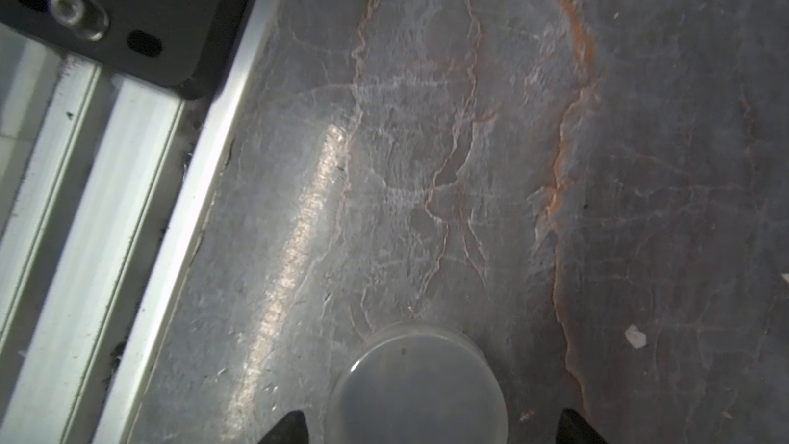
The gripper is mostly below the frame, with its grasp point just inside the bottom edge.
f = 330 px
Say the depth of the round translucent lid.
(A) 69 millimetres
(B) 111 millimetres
B
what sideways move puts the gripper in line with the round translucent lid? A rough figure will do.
Left by 7 millimetres.
